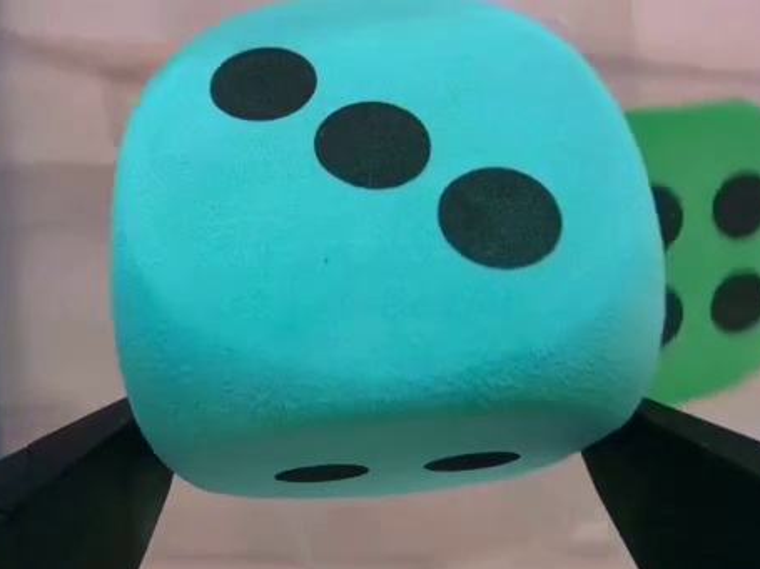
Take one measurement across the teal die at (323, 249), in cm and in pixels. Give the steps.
Physical span ≈ 7.5 cm
Edges: (112, 249), (662, 249)
Span in the image = 662 - 112 = 550 px
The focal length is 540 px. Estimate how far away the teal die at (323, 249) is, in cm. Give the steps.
Depth = focal length · physical span / span in the image = 540 · 7.5 / 550 = 7.4 cm
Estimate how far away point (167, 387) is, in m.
0.071
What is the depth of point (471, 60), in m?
0.077
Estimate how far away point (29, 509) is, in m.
0.061
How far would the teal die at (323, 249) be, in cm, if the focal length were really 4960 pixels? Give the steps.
Depth = focal length · physical span / span in the image = 4960 · 7.5 / 550 = 67.6 cm
